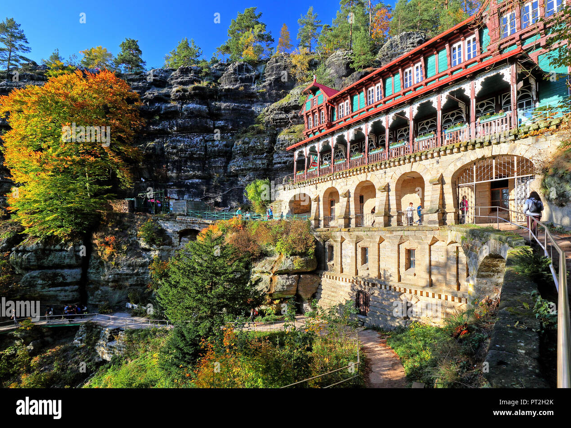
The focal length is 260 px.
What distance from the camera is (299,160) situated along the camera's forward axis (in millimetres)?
33004

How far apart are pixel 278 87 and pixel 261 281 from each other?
106 ft

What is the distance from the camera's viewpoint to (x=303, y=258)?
64.8 ft

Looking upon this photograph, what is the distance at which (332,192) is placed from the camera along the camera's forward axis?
2634 cm

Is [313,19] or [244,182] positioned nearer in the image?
[244,182]

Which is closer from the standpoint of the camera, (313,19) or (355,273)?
(355,273)

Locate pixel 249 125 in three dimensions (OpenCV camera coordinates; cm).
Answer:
(-537, -1320, 3830)

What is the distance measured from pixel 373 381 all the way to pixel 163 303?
1189cm

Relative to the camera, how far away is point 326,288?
64.0 ft

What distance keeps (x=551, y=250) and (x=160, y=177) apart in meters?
37.8

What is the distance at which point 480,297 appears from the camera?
9735mm

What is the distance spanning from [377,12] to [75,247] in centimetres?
5317

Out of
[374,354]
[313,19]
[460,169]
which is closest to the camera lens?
[374,354]

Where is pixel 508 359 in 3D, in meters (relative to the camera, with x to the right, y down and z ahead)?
(2.79, 1.81, 3.23)

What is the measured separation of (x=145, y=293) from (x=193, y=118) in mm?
24603

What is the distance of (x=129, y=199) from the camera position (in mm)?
28774

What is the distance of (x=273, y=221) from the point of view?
2272 cm

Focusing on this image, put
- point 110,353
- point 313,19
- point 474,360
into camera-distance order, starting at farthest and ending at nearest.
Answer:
1. point 313,19
2. point 110,353
3. point 474,360

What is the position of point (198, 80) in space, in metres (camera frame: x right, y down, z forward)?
(-13.65, -20.96, 40.56)

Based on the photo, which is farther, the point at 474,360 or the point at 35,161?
the point at 35,161

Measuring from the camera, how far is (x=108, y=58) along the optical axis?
48206 millimetres

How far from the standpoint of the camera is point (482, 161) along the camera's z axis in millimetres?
14971

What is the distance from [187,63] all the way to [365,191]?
145 ft
